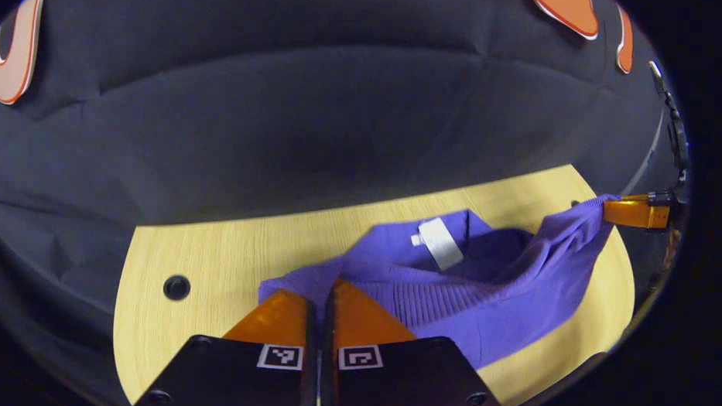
Depth reading at pixel (326,171)?
=> Looks like 299 millimeters.
how far is it pixel (248,277) to pixel (326,171)
=> That's roughly 238 millimeters.
Which object, pixel (411,35) or pixel (334,337), has more distance to the camera?
=> Probably pixel (411,35).
Depth of pixel (121,195) from the viewer?
=> 235 millimeters, roughly.
Check whether the distance from the camera to pixel (192,139) exceeds 90 millimeters. (Y/N)
=> Y
Depth of pixel (463,55) from the viewer?
=> Maybe 164 millimeters.
Determine the distance from pixel (192,139) to pixel (411,35).
=> I get 223 millimeters.
